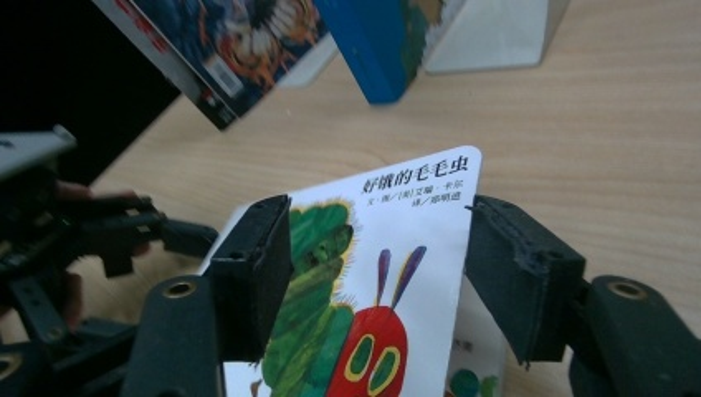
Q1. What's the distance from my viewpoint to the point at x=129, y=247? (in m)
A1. 0.246

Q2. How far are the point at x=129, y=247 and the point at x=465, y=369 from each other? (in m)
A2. 0.227

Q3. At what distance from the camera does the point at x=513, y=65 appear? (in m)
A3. 0.231

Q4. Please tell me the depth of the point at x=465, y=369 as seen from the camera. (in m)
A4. 0.133

